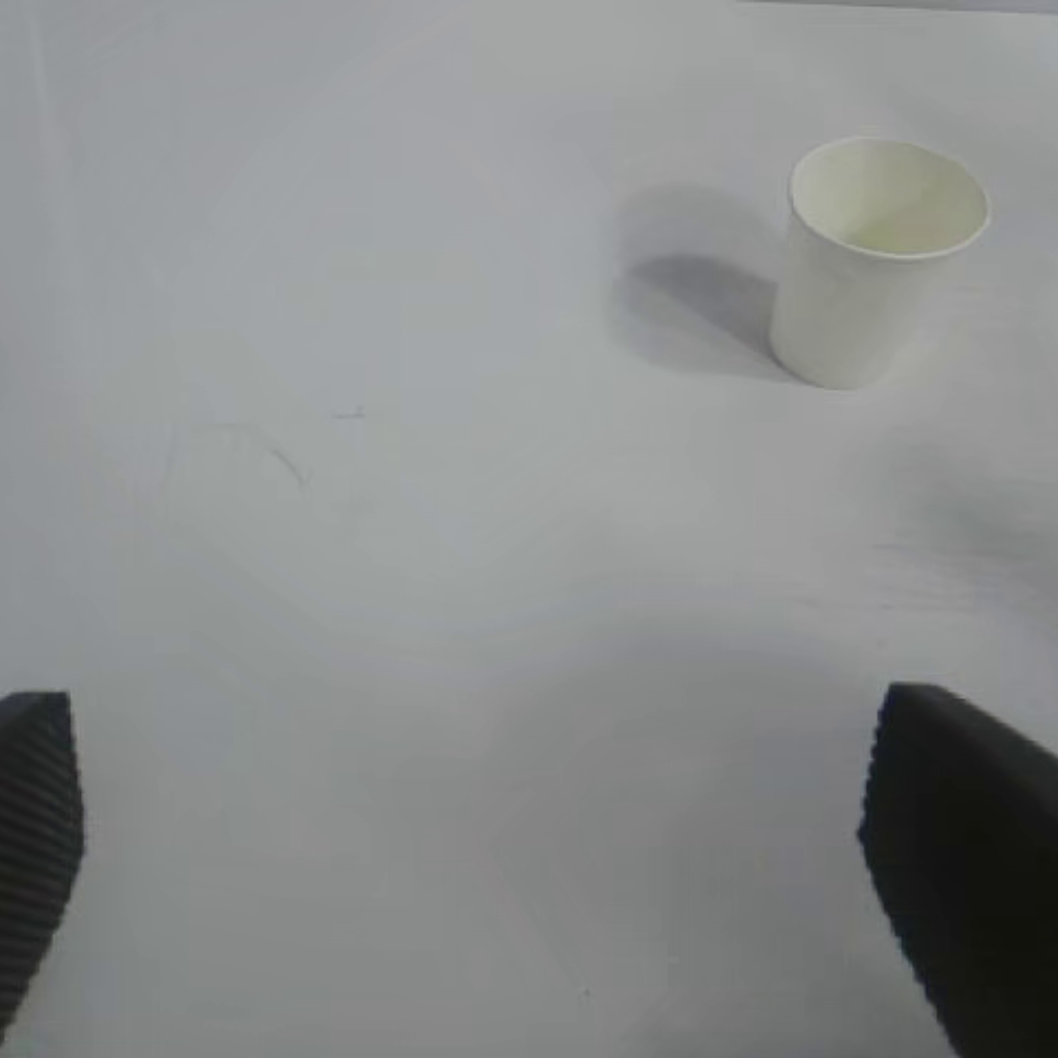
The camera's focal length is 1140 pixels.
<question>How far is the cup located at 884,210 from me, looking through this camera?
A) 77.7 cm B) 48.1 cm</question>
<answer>B</answer>
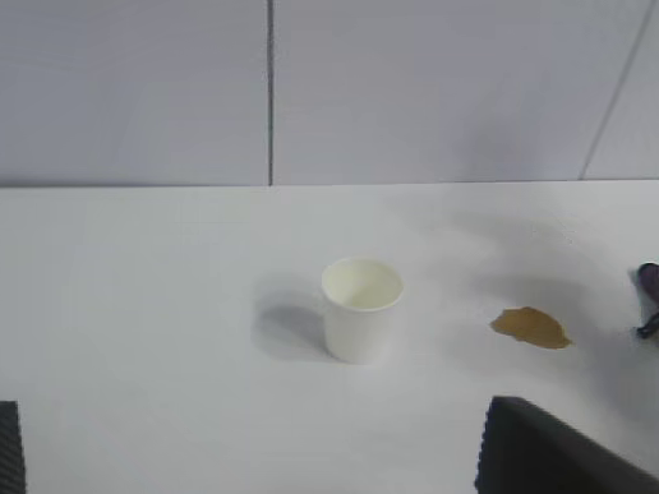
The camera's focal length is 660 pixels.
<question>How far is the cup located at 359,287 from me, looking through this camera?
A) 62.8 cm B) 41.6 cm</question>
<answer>A</answer>
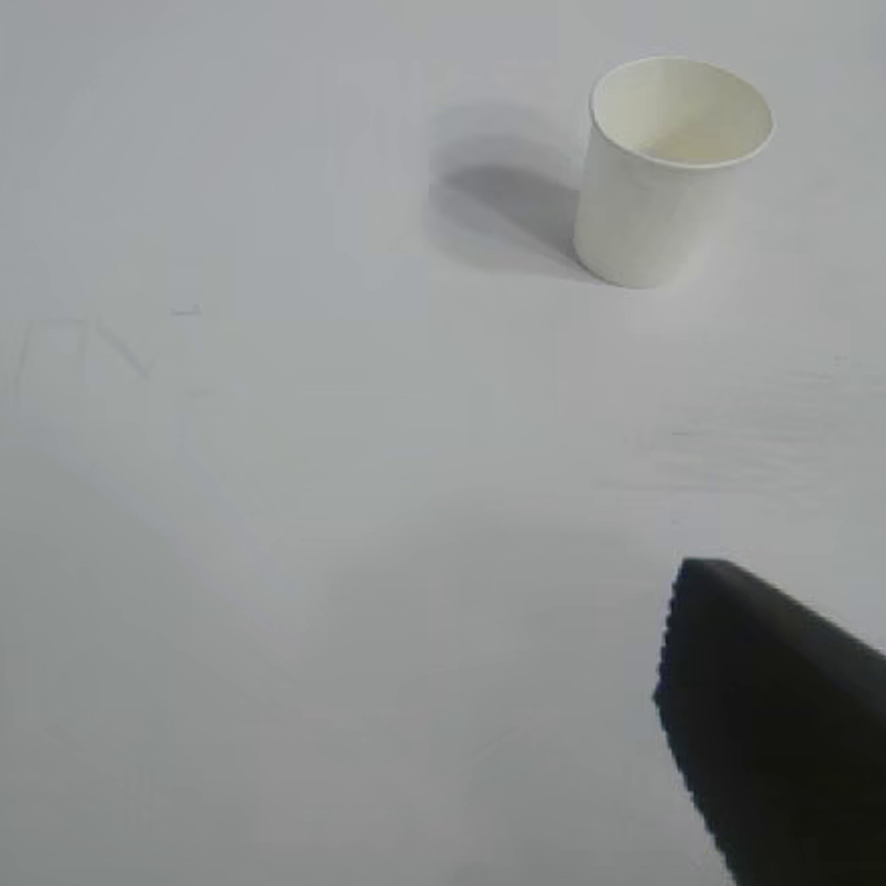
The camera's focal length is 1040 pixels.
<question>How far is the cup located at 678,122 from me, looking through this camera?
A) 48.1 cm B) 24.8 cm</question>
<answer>A</answer>
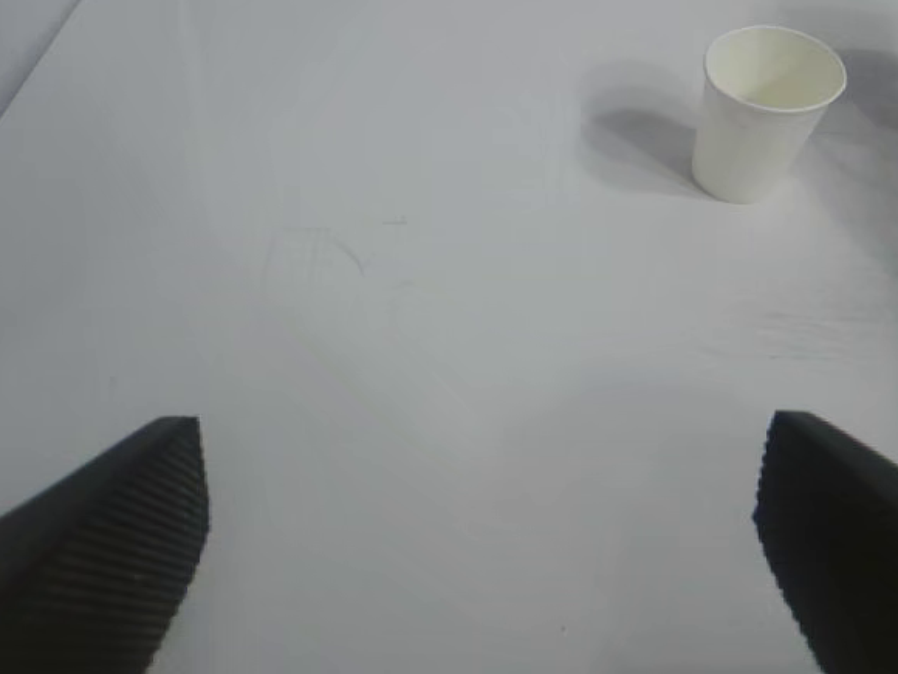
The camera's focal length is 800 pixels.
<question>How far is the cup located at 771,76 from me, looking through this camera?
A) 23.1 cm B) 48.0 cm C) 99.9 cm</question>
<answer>B</answer>
